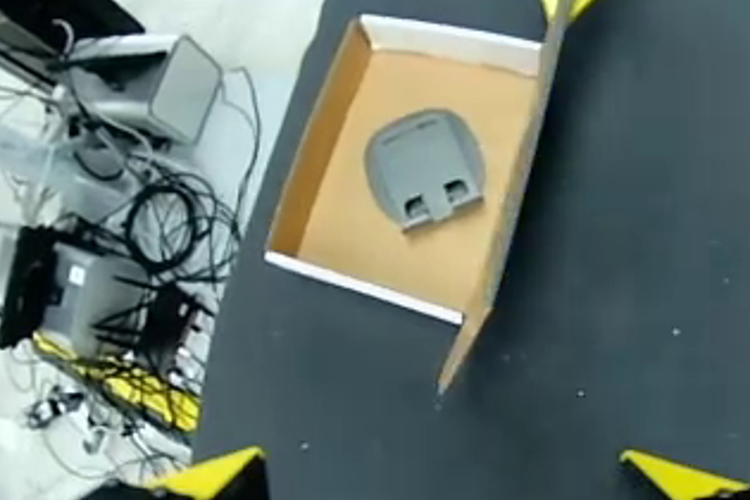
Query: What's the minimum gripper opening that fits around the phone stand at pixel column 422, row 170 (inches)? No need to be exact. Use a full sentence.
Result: A gripper closing on the phone stand at pixel column 422, row 170 needs an opening of about 3 in.
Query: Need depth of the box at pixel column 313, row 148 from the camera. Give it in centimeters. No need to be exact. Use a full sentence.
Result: The distance from the camera to the box at pixel column 313, row 148 is 35 cm.
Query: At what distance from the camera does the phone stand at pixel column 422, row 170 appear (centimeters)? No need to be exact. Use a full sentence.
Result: The distance from the camera to the phone stand at pixel column 422, row 170 is 34 cm.
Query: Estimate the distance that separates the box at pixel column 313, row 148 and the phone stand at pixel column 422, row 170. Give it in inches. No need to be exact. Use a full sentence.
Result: The Euclidean distance from the box at pixel column 313, row 148 to the phone stand at pixel column 422, row 170 measures 3 in.
